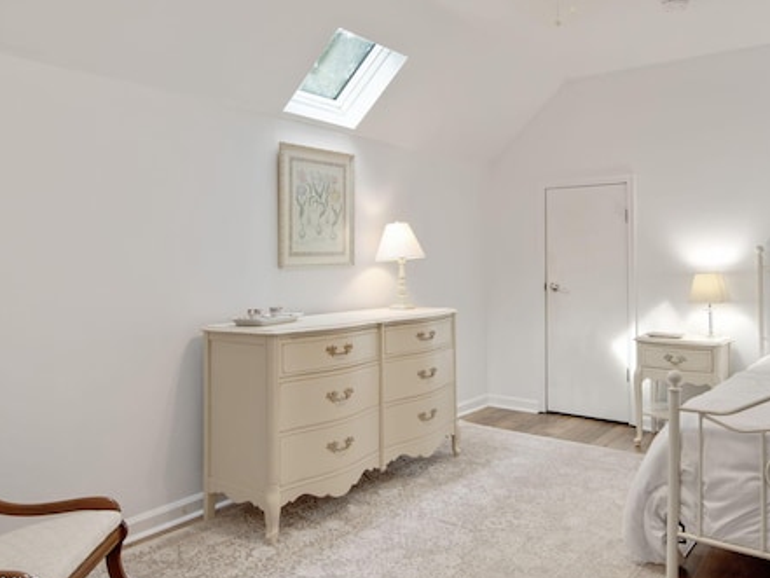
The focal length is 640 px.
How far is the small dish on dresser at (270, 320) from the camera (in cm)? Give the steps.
Edges: (233, 322), (299, 318)
Actual span ~ 32.0 cm
Apparent span = sqrt((299 - 233)**2 + (322 - 318)**2) = 66 px
Distance = focal length * actual span / apparent span = 640 * 32.0 / 66 = 310.3 cm
